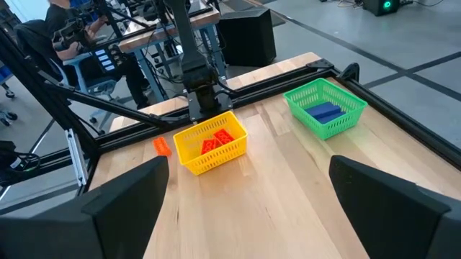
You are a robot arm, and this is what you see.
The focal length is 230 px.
Prompt: To slide the orange block at pixel [160, 146] toward the purple-blue block at pixel [324, 110], which way should I push it, right or left, from the camera's view?
Response: right

Prompt: If x were measured leftward from the right edge, which of the purple-blue block at pixel [324, 110] and the image centre would have the higher x, the object or the centre?
Response: the centre

